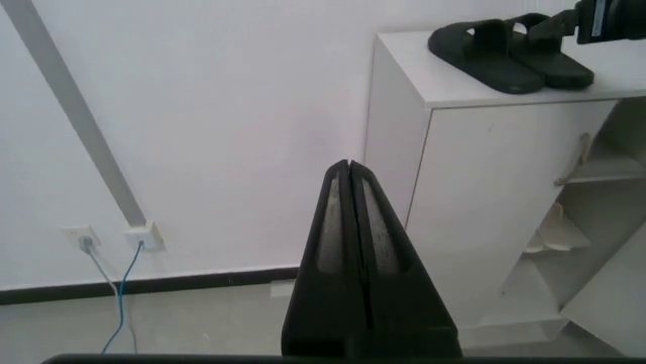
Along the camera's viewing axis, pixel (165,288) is 86.0 cm out.
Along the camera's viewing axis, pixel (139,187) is 64.2 cm out.
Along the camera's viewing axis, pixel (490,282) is 57.3 cm out.
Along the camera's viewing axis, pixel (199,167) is 62.3 cm out.
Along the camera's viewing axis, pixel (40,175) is 60.6 cm out.
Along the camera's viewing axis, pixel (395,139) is 43.2 cm out.
